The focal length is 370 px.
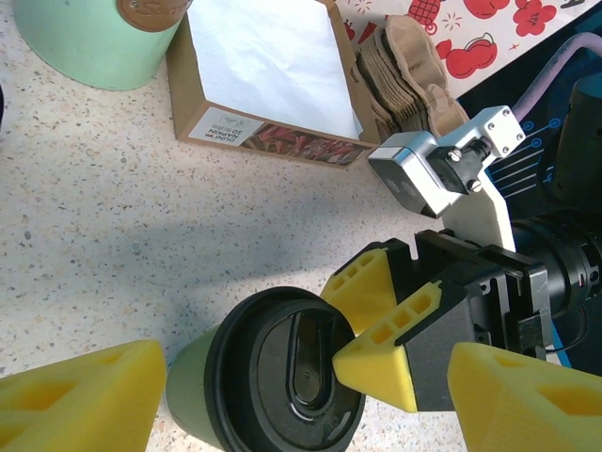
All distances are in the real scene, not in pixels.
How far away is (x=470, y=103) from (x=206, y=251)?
71.3cm

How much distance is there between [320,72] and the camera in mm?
423

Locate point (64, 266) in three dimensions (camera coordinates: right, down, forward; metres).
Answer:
(-0.151, 0.026, 0.231)

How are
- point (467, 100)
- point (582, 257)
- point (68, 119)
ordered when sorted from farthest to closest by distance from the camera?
point (467, 100)
point (68, 119)
point (582, 257)

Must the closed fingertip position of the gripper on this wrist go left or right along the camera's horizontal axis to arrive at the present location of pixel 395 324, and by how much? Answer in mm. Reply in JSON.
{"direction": "right", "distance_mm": 42}

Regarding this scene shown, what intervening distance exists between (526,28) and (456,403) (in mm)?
495

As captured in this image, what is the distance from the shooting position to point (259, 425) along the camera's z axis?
140 millimetres

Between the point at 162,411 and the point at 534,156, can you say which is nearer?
the point at 162,411

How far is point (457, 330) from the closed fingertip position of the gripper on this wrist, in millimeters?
94

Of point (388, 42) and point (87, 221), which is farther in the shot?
point (388, 42)

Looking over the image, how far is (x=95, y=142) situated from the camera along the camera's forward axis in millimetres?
272

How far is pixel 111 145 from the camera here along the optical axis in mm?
279

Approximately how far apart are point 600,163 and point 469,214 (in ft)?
0.209

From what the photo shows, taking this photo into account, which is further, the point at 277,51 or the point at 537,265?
the point at 277,51

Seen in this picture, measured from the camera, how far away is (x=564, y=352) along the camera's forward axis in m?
0.662

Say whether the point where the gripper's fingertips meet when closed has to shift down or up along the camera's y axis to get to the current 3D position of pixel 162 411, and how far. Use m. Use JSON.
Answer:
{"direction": "down", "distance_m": 0.086}

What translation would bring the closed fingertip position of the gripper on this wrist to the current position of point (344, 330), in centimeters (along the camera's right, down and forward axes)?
(2.1, 1.9, 9.4)

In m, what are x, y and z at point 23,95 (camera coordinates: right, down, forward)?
(-0.193, -0.091, 0.253)

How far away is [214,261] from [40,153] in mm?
141

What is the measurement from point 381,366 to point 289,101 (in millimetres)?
298

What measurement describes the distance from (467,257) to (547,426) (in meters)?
0.133

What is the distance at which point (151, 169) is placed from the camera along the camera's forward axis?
292 millimetres

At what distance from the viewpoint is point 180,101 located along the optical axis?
0.309 m

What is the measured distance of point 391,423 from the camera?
1.138 ft

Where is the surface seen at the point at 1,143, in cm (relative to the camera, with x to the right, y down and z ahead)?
(-19.4, -5.3, 23.4)

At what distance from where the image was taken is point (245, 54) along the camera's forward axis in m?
0.368

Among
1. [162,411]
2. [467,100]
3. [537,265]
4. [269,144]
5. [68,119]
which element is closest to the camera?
[537,265]
